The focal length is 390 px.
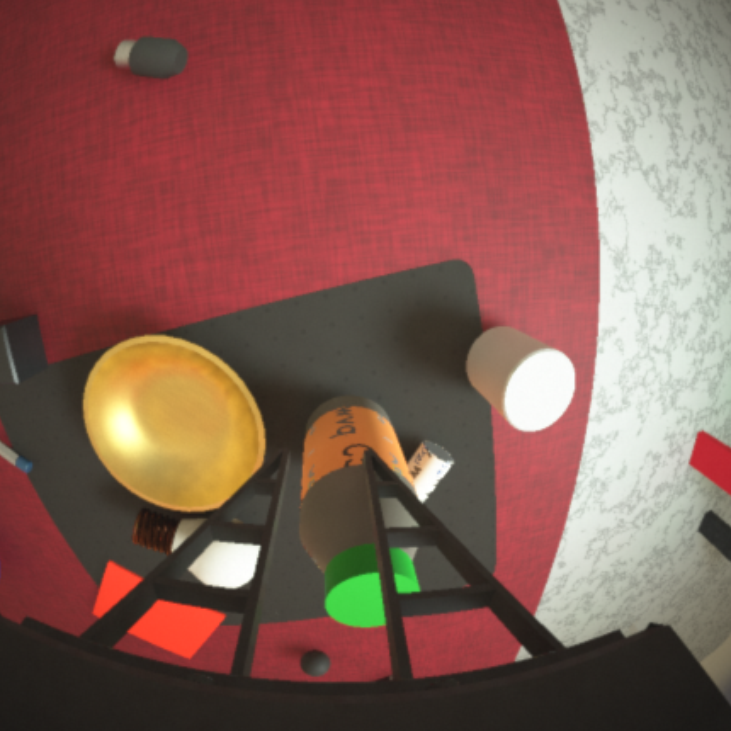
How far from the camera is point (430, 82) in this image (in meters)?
0.165

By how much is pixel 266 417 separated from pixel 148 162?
15.3 centimetres

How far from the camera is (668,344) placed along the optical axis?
37.32 inches

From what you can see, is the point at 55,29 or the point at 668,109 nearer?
the point at 55,29

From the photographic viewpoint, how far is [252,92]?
0.514 ft

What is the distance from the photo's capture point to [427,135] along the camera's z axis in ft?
0.570

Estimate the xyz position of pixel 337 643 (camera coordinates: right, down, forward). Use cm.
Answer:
(-1.8, 24.6, 28.7)

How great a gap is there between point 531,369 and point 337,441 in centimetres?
9.1

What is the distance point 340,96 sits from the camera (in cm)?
16.3

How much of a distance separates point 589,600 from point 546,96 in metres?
1.855

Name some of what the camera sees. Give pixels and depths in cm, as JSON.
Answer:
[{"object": "block", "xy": [9, 351], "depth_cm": 14.9}, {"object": "bulb", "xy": [213, 563], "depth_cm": 18.8}, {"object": "cylinder", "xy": [521, 378], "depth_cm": 16.6}, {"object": "bottle", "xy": [345, 507], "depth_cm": 12.9}, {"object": "plug", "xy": [152, 56], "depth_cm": 12.5}, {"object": "ball", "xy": [315, 663], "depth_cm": 26.7}]

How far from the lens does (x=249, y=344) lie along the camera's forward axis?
0.197m

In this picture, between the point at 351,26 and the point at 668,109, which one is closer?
the point at 351,26

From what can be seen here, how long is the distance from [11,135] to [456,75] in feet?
0.881

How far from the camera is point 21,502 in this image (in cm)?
21.5

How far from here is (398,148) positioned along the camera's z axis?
17.5 centimetres

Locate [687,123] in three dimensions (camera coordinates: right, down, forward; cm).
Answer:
(101.0, -68.7, 74.4)

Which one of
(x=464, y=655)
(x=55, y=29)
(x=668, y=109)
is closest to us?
(x=55, y=29)
